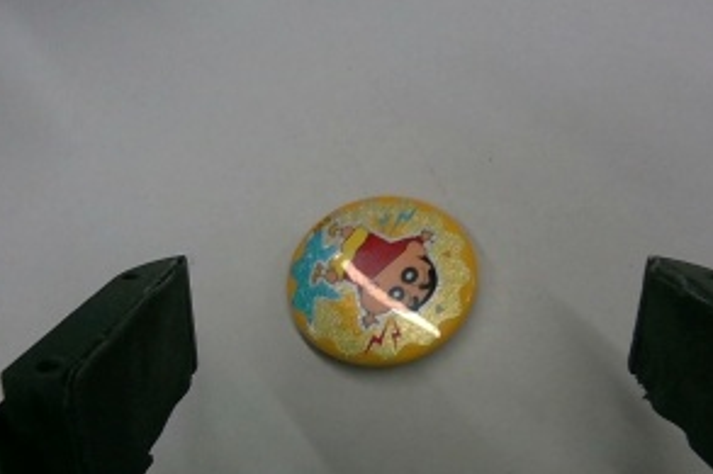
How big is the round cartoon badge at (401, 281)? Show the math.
Physical span ≈ 4.2 cm
Opposite edges: (288, 281), (475, 281)
Apparent span = 475 − 288 = 187 px
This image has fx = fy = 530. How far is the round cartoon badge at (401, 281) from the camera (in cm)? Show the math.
Depth = focal length × physical span / apparent span = 530 × 4.2 / 187 = 11.9 cm
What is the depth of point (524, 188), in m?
0.133
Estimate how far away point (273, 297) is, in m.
0.127
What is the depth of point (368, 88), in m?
0.157
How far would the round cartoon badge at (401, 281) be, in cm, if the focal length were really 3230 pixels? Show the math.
Depth = focal length × physical span / apparent span = 3230 × 4.2 / 187 = 72.5 cm
